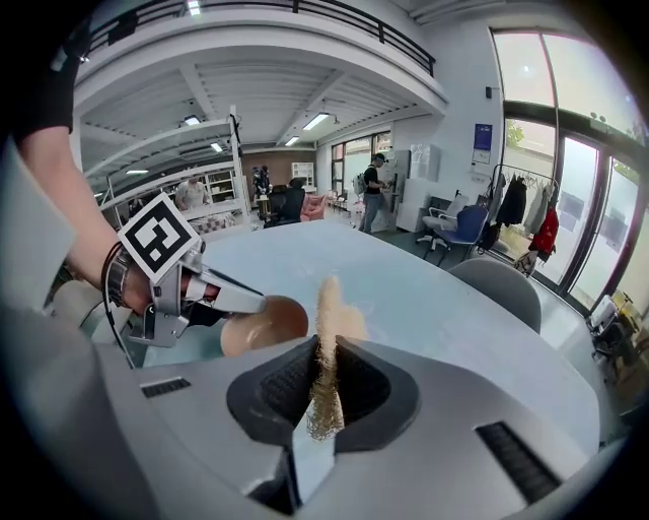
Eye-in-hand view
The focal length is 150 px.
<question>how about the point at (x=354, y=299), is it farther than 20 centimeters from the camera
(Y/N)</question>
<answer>Y</answer>
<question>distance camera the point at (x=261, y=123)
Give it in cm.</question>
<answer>297.8</answer>
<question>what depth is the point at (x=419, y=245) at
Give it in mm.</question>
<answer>2254</answer>
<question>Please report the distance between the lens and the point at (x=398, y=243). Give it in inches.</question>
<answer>95.3</answer>
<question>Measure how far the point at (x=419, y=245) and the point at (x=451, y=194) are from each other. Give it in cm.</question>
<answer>129.9</answer>
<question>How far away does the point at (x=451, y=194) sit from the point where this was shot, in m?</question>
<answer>2.272</answer>
